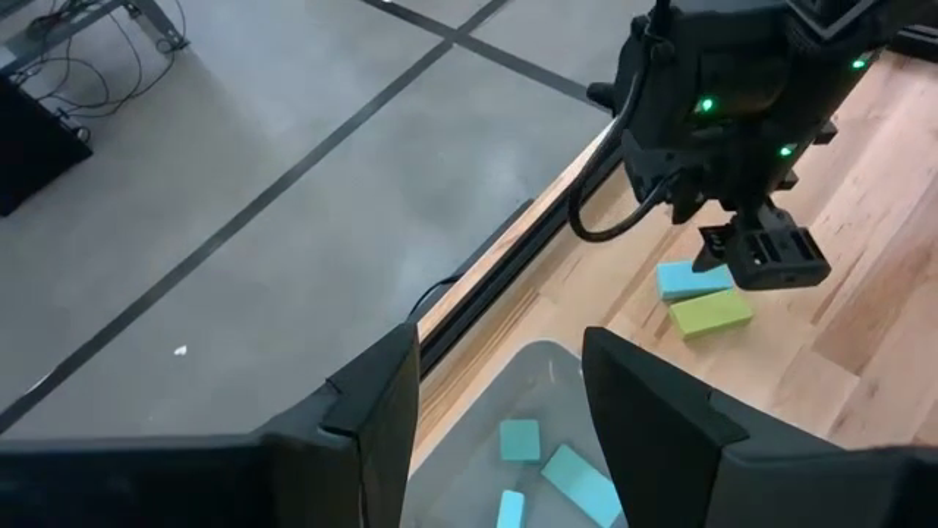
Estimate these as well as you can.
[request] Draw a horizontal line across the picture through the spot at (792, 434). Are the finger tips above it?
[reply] Yes.
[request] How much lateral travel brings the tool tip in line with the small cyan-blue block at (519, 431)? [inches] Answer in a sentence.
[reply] For the fingers to line up with the small cyan-blue block at (519, 431), the hand should shift 1.0 in right.
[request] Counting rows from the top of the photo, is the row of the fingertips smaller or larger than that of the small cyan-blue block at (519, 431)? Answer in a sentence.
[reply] The row number is smaller for the fingertips.
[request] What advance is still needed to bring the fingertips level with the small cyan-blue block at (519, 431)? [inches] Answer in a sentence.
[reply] Counting only the direction the gripper points, the small cyan-blue block at (519, 431) is ahead of the jaw tips by 8.2 in.
